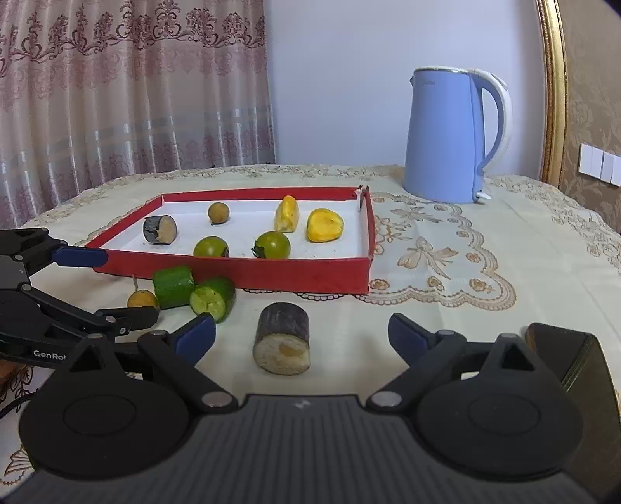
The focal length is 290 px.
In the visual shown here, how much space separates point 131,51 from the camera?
0.76m

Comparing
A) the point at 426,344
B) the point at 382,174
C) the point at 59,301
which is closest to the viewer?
the point at 426,344

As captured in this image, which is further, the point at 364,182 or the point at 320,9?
the point at 320,9

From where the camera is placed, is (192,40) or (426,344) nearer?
(426,344)

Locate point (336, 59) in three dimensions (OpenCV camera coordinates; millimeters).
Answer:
(144, -799, 1048)

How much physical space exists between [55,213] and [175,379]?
2.531 ft

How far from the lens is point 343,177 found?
57.4 centimetres

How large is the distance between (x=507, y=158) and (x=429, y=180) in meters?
0.62

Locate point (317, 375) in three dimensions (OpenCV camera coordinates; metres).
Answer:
(0.009, 0.078, 0.164)

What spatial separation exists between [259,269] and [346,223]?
158mm

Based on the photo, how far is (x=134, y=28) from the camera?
729 mm

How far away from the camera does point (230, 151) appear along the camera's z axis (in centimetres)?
130.5

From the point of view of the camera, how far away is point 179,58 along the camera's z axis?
2.949 ft

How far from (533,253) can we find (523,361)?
29.8 cm

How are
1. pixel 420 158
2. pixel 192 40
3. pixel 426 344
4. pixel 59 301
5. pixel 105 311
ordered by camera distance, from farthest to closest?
pixel 192 40 > pixel 420 158 > pixel 105 311 > pixel 59 301 > pixel 426 344

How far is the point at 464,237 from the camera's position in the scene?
1.014ft

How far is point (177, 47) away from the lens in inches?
34.28

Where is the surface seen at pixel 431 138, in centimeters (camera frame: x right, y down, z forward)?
(20.8, -17.5, 41.3)

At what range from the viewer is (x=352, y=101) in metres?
1.10

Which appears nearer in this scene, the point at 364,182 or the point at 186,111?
the point at 364,182

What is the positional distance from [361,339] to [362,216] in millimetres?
194

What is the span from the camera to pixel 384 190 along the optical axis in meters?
0.49

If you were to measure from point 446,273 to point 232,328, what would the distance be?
0.20 m
